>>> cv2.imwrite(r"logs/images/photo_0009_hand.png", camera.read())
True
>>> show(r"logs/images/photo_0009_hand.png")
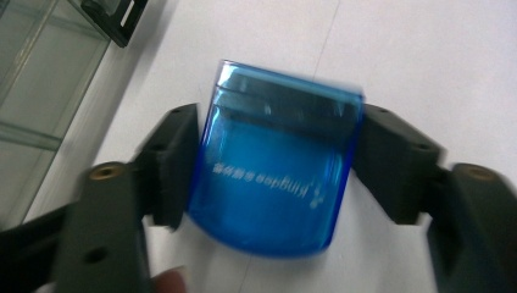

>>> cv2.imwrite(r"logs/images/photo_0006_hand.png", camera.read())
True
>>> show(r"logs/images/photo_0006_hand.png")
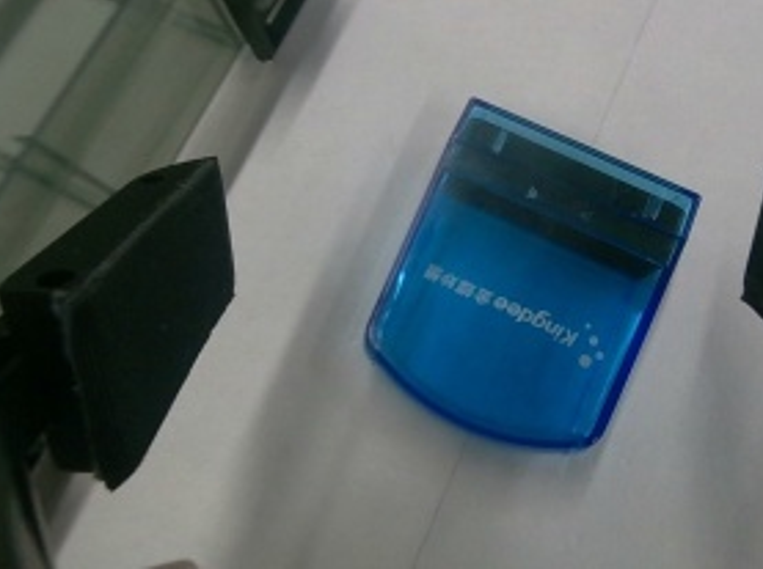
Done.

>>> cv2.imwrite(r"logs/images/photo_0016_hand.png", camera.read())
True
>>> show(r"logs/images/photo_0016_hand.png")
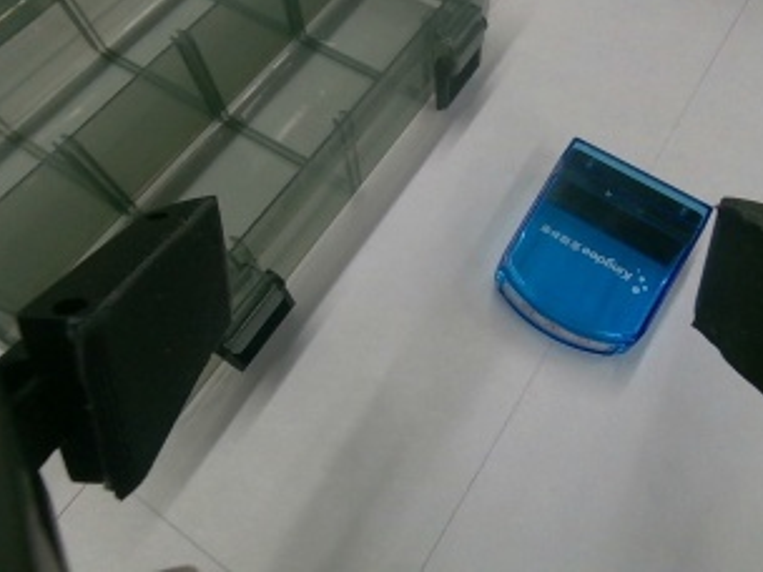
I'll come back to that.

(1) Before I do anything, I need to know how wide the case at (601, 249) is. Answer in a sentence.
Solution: It's about 4.7 centimeters across.
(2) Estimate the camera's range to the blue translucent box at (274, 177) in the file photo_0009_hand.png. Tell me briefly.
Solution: 8.5 centimeters, roughly.
